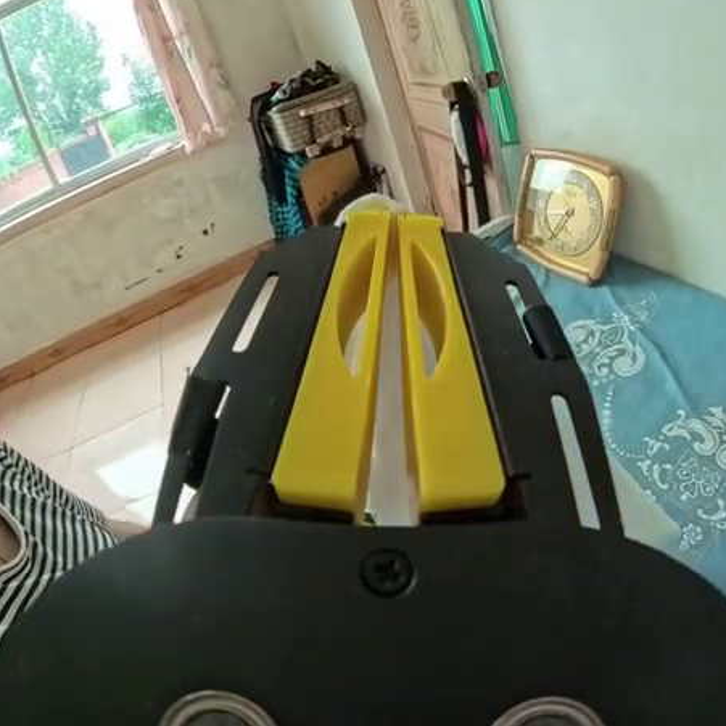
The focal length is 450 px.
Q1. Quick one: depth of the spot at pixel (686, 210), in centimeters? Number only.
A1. 95.0

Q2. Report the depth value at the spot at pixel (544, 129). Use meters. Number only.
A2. 1.244

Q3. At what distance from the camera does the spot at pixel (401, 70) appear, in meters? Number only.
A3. 1.897

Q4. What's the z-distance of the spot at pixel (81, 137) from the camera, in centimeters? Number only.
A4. 275.7

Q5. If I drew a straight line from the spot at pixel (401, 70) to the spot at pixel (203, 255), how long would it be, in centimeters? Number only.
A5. 218.0

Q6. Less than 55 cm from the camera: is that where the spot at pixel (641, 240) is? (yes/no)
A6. no

